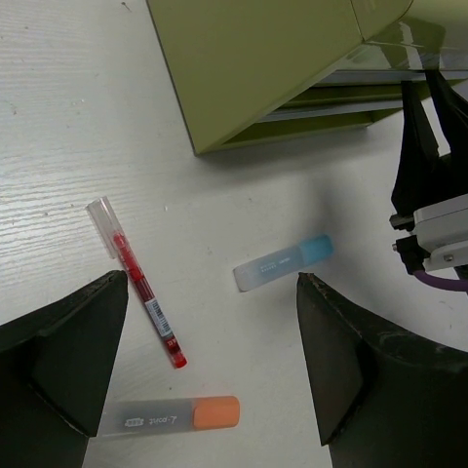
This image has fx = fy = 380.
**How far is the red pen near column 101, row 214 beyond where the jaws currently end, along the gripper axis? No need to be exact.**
11 centimeters.

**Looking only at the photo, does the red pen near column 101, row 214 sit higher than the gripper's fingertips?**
Yes.

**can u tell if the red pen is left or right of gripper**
Left.

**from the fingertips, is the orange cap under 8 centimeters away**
No.

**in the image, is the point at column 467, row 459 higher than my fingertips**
No.

